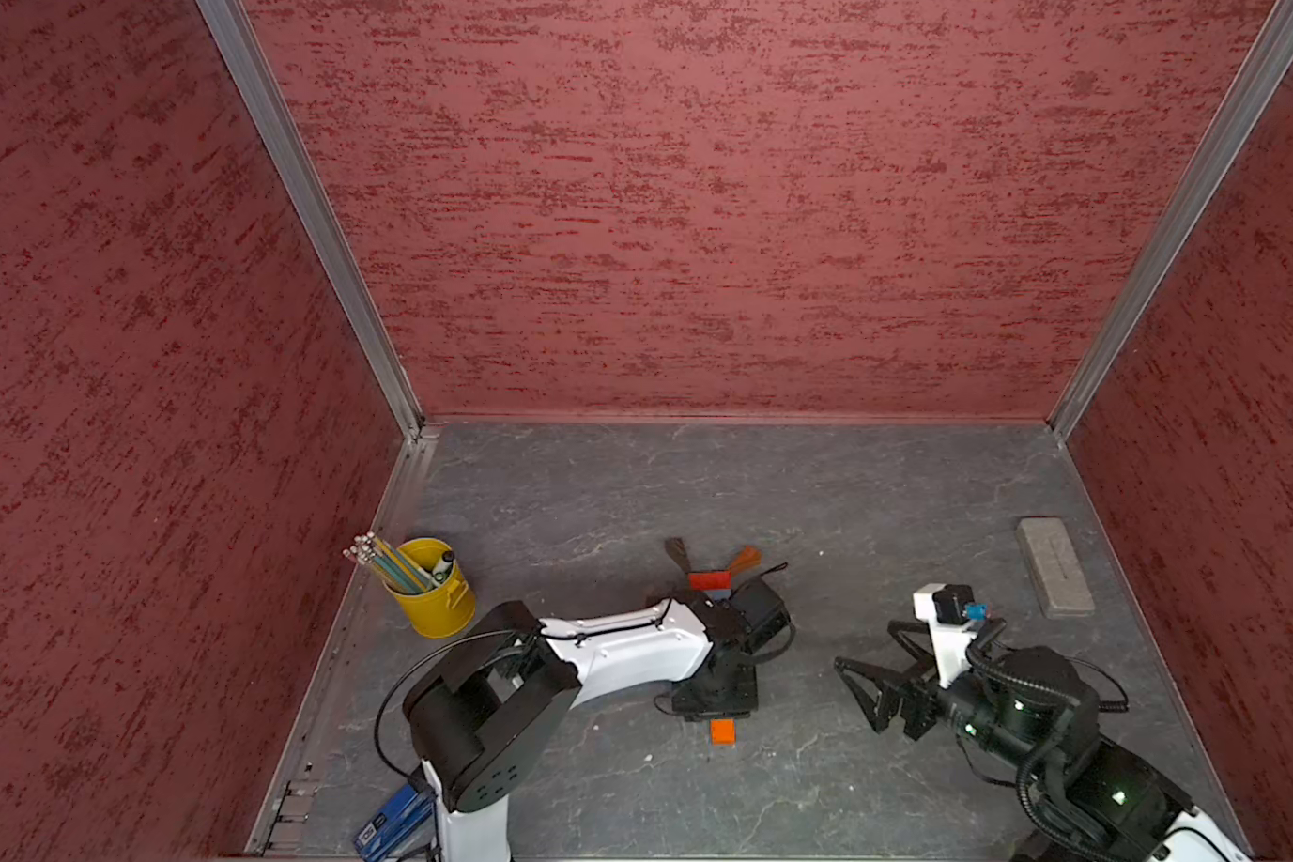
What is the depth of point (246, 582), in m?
0.833
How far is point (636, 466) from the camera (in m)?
1.174
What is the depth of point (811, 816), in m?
0.825
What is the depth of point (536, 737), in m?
0.484
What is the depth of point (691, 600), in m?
0.673
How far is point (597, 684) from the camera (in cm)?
53.7
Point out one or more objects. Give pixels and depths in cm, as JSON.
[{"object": "bundle of pencils", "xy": [396, 566], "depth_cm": 87.8}, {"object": "grey rectangular eraser block", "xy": [1045, 540], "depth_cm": 103.7}]
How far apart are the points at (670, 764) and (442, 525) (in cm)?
53.1
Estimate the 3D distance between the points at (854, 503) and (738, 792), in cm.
49.9
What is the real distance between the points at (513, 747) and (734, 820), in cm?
44.4
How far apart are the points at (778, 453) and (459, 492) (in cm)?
54.7
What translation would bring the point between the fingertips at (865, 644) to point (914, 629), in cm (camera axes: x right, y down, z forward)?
5.4, -1.5, 0.4
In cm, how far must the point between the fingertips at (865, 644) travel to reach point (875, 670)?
7.8
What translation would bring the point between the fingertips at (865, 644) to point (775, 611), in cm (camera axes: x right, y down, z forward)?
-9.6, -3.3, 1.4
